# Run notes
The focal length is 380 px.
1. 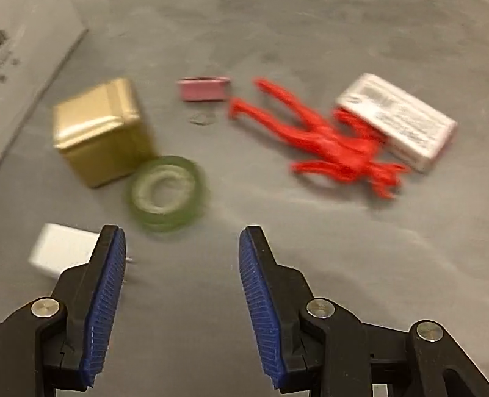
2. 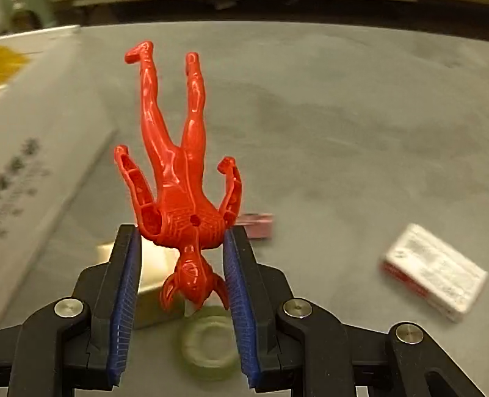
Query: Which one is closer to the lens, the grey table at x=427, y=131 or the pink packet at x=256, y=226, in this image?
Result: The pink packet
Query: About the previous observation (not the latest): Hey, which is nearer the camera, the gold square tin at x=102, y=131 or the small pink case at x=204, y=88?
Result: The gold square tin
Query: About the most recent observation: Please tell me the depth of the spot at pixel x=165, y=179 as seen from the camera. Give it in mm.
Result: About 153 mm
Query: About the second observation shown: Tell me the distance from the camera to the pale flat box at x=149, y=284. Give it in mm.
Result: About 201 mm
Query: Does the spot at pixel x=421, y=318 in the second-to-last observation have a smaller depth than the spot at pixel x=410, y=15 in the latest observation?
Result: Yes
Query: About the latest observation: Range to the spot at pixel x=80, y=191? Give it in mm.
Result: About 312 mm
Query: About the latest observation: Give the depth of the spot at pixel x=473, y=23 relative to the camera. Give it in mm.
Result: About 1138 mm
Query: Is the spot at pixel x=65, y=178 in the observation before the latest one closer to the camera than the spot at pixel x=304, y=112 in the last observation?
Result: Yes
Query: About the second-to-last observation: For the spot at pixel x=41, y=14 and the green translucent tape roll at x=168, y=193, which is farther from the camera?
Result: The spot at pixel x=41, y=14
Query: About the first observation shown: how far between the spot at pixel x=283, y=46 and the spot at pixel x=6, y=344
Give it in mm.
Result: About 277 mm
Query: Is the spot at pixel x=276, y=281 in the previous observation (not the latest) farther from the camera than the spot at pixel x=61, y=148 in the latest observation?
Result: No
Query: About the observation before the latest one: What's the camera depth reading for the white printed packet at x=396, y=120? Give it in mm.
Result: About 209 mm
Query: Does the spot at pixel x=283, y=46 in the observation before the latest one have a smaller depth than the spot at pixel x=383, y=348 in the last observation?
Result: No
